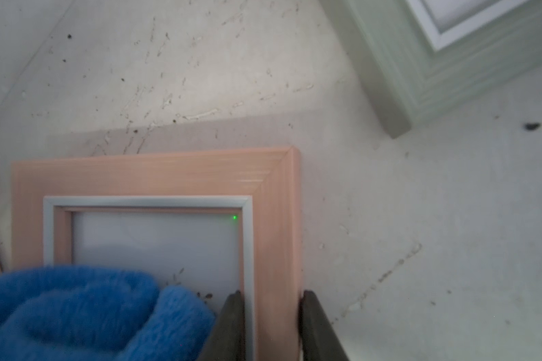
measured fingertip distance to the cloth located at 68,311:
0.077 m.
